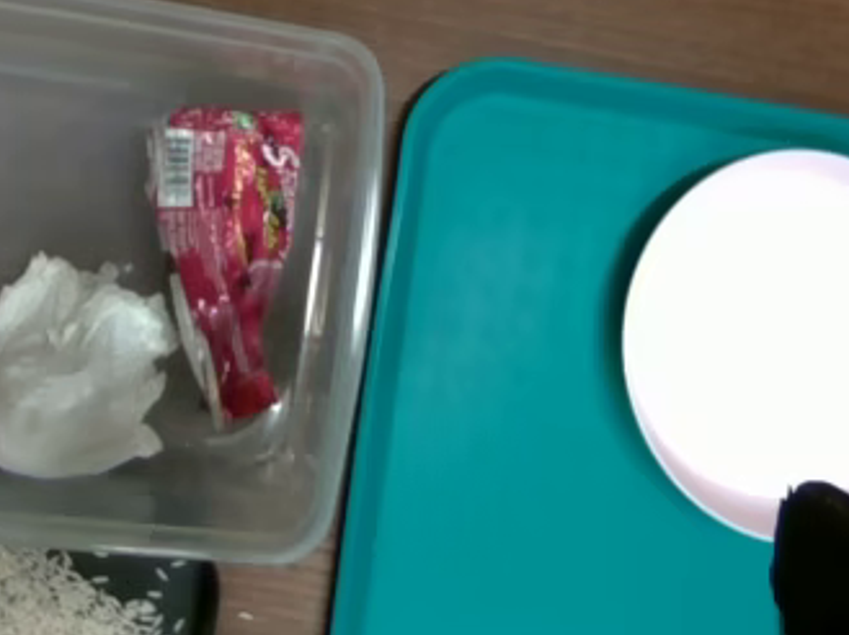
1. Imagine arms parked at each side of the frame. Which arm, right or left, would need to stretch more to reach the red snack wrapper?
right
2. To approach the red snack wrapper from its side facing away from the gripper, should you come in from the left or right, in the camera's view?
left
